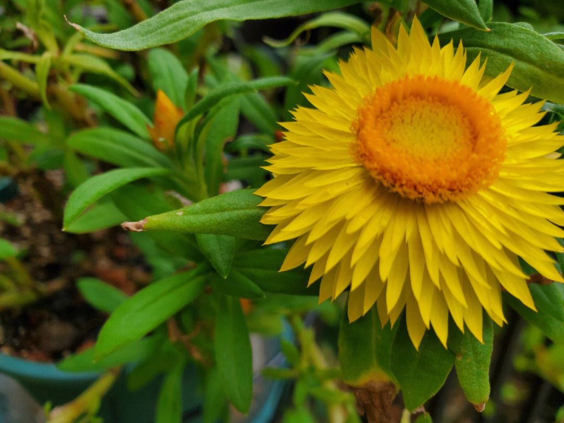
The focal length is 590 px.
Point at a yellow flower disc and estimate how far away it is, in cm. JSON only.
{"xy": [429, 138], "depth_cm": 10.1}
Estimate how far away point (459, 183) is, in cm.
9.4
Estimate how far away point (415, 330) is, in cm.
9.5
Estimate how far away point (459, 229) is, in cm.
9.2
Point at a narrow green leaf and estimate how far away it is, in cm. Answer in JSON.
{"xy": [217, 217], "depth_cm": 9.6}
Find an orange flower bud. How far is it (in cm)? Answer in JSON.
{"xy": [164, 122], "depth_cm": 12.5}
